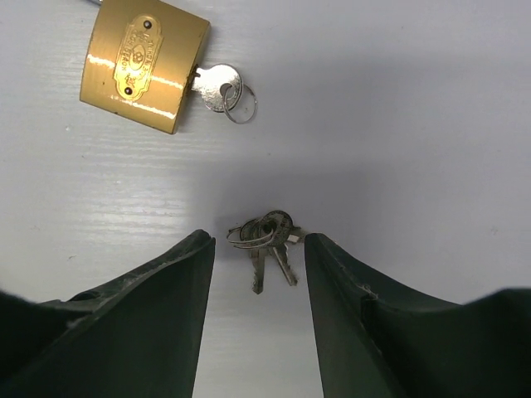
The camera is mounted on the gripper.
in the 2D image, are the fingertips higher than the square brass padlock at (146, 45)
no

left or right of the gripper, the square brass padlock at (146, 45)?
left

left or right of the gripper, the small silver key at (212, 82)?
left

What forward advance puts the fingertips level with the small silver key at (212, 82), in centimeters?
4.6 centimeters

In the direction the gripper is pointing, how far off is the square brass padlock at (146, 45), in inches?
1.7 inches

